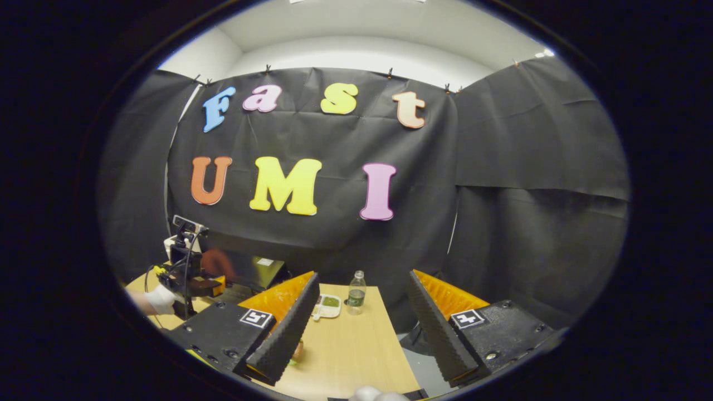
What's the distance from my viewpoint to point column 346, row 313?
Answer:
Roughly 56.7 centimeters.
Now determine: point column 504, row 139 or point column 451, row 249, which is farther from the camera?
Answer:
Point column 451, row 249.
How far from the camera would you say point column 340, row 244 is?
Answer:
Roughly 86.6 centimeters.
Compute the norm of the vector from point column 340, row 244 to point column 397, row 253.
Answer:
Roughly 31.0 centimeters.
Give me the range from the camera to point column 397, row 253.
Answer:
Roughly 90.1 centimeters.
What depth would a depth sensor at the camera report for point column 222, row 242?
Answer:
Roughly 77.5 centimeters.
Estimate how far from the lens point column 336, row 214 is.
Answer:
Roughly 85.5 centimeters.
